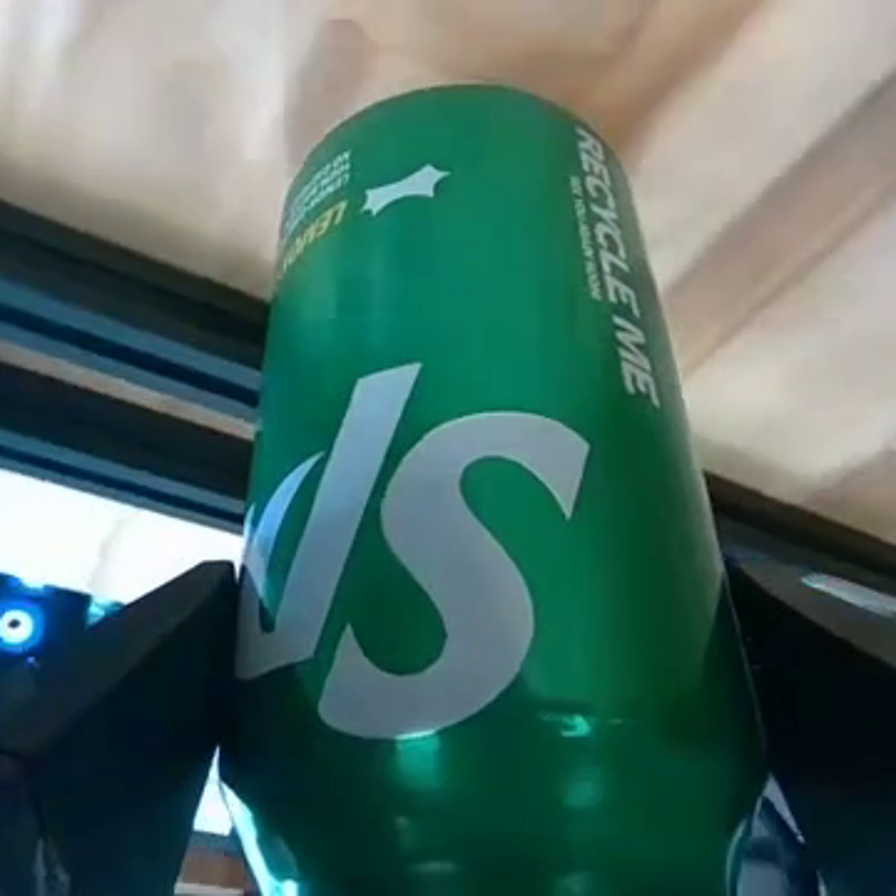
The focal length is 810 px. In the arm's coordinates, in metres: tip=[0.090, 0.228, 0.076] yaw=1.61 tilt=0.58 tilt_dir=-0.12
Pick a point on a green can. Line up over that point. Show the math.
Green can: pixel (464, 474)
Spot straight below the gripper: (504, 210)
Error right in the picture ≈ -0.004 m
Error up in the picture ≈ 0.028 m, ignoring height (the point only appears below the landing spot because of the viewpoint)
Picture right, in the arm's axes = (cos(yaw), sin(yaw)) = (cos(1.61), sin(1.61)) = (-0.039, 0.999)
Picture up, in the arm's axes = (-sin(yaw), cos(yaw)) = (-0.999, -0.039)
Move = error right × picture right + error up × picture up = -0.004 × (-0.039, 0.999) + 0.028 × (-0.999, -0.039) = (-0.028, -0.005) m
New position = tip + move = (0.090, 0.228) + (-0.028, -0.005) = (0.062, 0.223) m
Distance to move = √((-0.028)² + (-0.005)²) = 0.028 m
Lined up before the move (within 0.02 m)? 0.028 ≥ 0.02, so no
